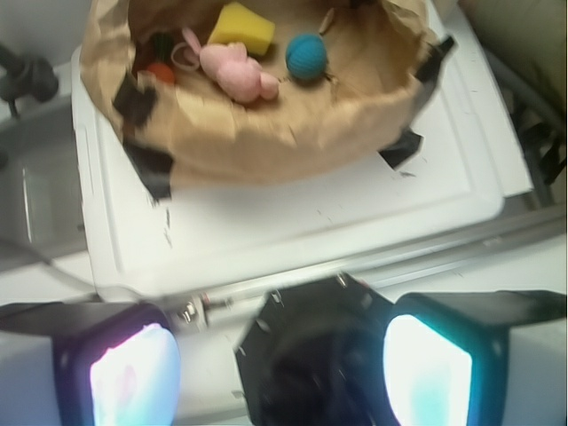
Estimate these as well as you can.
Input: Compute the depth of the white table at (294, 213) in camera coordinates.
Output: 28.0 centimeters
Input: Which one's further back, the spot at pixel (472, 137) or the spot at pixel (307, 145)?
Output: the spot at pixel (472, 137)
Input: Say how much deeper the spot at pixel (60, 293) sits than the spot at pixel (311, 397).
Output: 11.1 centimeters
